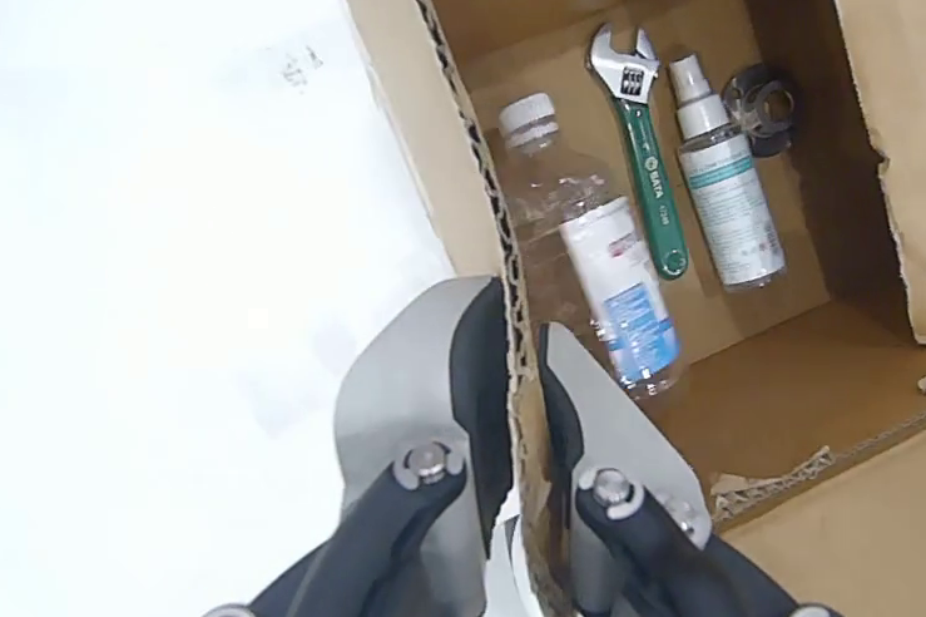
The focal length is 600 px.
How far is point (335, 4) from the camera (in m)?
0.33
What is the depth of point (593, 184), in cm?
33.7
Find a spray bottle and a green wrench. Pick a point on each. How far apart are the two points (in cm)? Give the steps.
Spray bottle: pixel (727, 186), depth ~ 33.0 cm
Green wrench: pixel (642, 147), depth ~ 33.4 cm
Difference across the image ~ 5.2 cm
Depth difference = 33.4 - 33.0 = 0.4 cm
Straight-line distance = sqrt(difference across the image**2 + depth difference**2) = sqrt(5.2**2 + 0.4**2) = 5.2 cm
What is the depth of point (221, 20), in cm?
32.3
